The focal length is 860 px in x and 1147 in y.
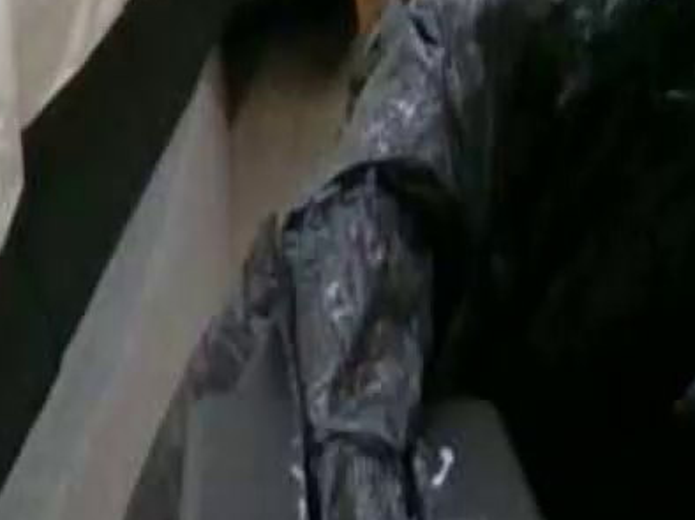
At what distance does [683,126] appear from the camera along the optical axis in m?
0.18

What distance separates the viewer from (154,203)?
0.66 metres

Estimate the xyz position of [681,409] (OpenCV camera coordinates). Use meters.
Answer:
(0.076, 0.026, 0.205)

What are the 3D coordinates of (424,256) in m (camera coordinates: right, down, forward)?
(0.011, 0.000, 0.137)

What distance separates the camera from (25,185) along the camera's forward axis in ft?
1.56

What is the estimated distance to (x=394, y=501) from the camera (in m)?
0.11

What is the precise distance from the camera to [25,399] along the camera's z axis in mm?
461

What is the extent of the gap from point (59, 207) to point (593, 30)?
409 millimetres

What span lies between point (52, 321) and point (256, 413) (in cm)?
40.5

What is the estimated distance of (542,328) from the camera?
0.612 ft

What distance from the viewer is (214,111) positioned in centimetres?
84.5

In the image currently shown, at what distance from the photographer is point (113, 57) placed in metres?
0.60

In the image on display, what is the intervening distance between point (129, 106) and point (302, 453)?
53.9 centimetres

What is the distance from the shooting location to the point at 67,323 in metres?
0.51

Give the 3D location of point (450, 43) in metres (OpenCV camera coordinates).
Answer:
(0.016, -0.027, 0.149)
